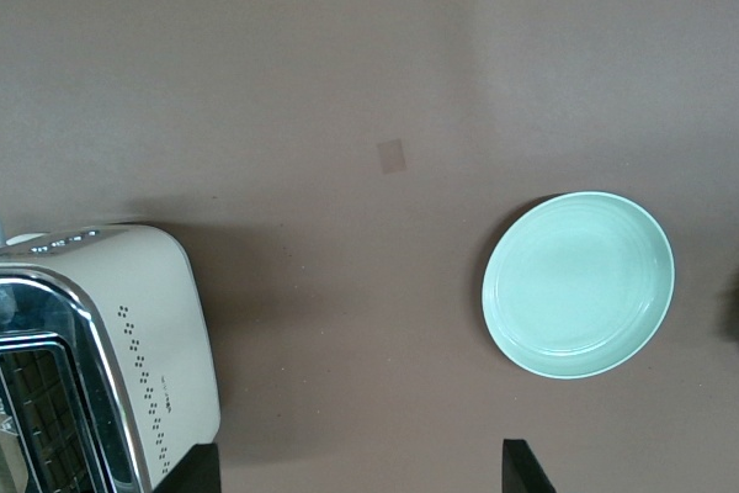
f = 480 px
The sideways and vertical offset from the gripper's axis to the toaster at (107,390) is 0.181 m to the left and 0.030 m down.
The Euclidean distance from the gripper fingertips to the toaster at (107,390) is 0.237 m.
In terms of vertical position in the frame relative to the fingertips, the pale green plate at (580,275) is further up.
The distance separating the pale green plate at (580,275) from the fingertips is 0.394 m.
